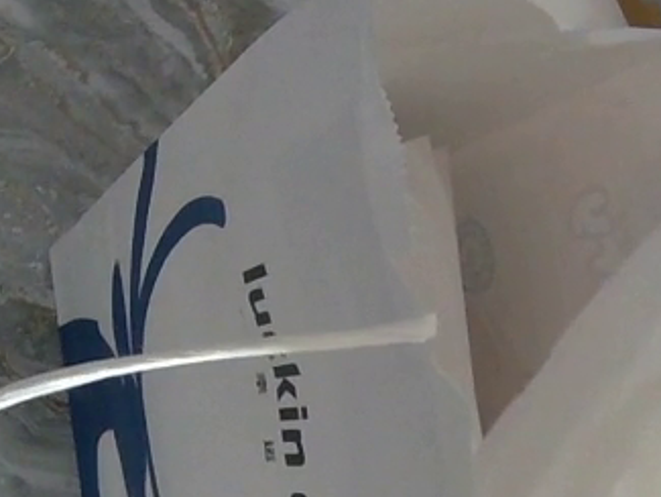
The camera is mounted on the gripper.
<question>depth from camera for the spot at pixel (x=598, y=159)
A: 231 mm
B: 50 mm
C: 108 mm</question>
<answer>A</answer>
<question>depth from camera for the spot at pixel (x=586, y=214)
A: 242 mm
B: 172 mm</question>
<answer>A</answer>
<question>depth from camera for the spot at pixel (x=428, y=7)
A: 306 mm
B: 78 mm
C: 154 mm
D: 608 mm</question>
<answer>C</answer>
<question>depth from camera for the spot at pixel (x=139, y=422)
A: 597 mm
B: 295 mm
C: 72 mm
D: 146 mm</question>
<answer>B</answer>
<question>depth from camera for the spot at pixel (x=267, y=483)
A: 210 mm
B: 692 mm
C: 115 mm
D: 381 mm</question>
<answer>A</answer>
